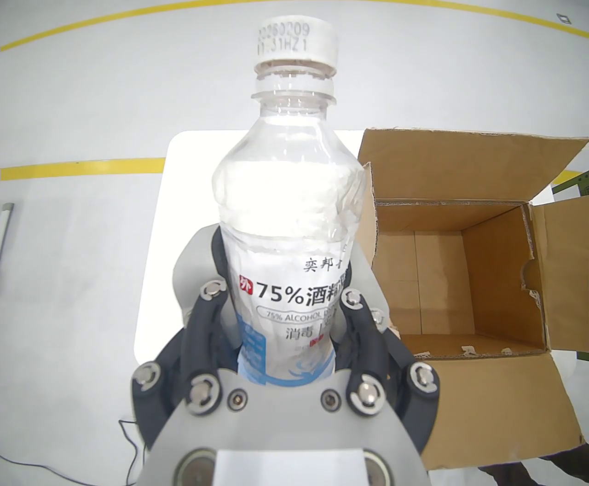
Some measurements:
I'm checking: pixel (x=193, y=354) further than 5 inches from the camera? Answer: no
I'd like to know which is nearer the camera: pixel (x=184, y=294) or pixel (x=386, y=37). Answer: pixel (x=184, y=294)
Pixel (x=221, y=276) and pixel (x=503, y=369): which one is nearer to the camera? Answer: pixel (x=221, y=276)
How far is pixel (x=362, y=443) from where the picture was taken? Give it in inches. Just the number. Answer: 2.0
